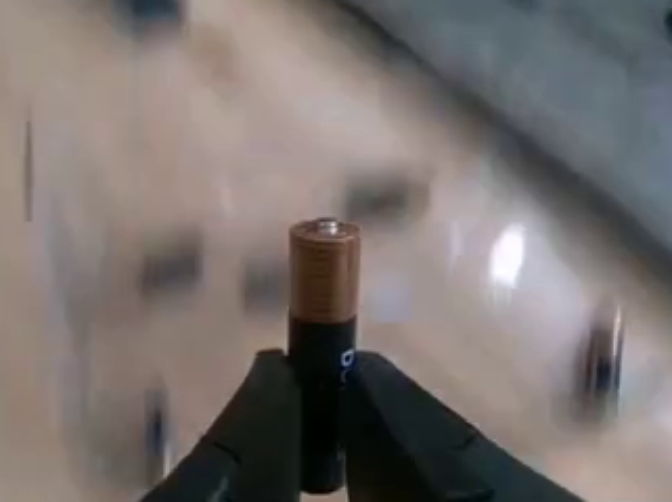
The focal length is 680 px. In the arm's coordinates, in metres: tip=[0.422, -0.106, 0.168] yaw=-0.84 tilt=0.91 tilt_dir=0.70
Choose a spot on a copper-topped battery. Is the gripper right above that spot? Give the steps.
Copper-topped battery: at (323, 314)
Going straight down, the gripper lands at: (325, 380)
Gap right in the image ≈ -0.002 m
Gap up in the image ≈ 0.003 m
Image right, in the arm's axes = (cos(yaw), sin(yaw)) = (cos(-0.84), sin(-0.84)) = (0.667, -0.745)
Image up, in the arm's axes = (-sin(yaw), cos(yaw)) = (0.745, 0.667)
Move = gap right × image right + gap up × image up = -0.002 × (0.667, -0.745) + 0.003 × (0.745, 0.667) = (0.001, 0.003) m
New position = tip + move = (0.422, -0.106) + (0.001, 0.003) = (0.423, -0.103) m
Length of the move = √(0.001² + 0.003²) = 0.003 m
Lined up (within 0.02 m)? 0.003 < 0.02, so yes
